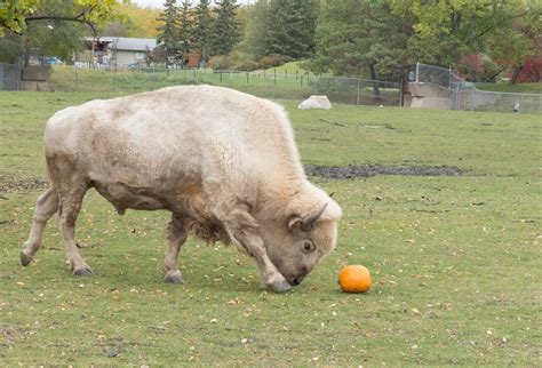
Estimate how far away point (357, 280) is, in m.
10.031
